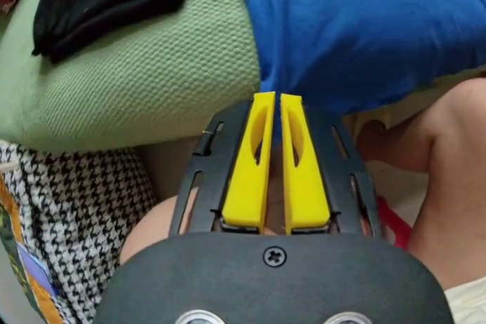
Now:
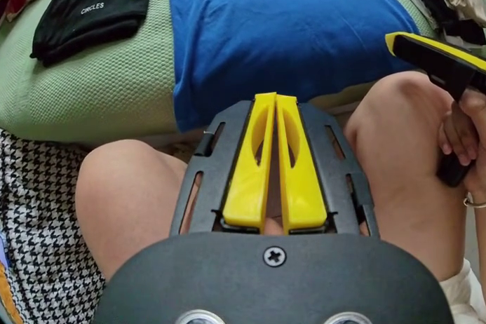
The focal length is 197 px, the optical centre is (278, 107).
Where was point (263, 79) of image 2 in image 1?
[366, 74]
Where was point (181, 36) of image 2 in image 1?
[259, 11]
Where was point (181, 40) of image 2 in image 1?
[261, 16]
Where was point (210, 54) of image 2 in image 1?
[308, 39]
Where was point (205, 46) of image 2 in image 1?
[298, 27]
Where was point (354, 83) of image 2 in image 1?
[443, 73]
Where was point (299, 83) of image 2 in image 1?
[402, 79]
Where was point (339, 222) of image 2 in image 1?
on the gripper
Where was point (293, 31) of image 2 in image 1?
[402, 14]
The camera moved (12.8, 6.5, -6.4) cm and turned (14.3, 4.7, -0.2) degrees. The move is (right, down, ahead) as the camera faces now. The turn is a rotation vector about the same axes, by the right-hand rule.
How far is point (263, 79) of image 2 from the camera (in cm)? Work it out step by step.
In image 1: (366, 74)
Lens distortion: too large to triangulate
Depth by eye ≈ 32.9 cm
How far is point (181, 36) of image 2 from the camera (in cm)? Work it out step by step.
In image 1: (259, 11)
Lens distortion: too large to triangulate
Depth by eye ≈ 30.8 cm
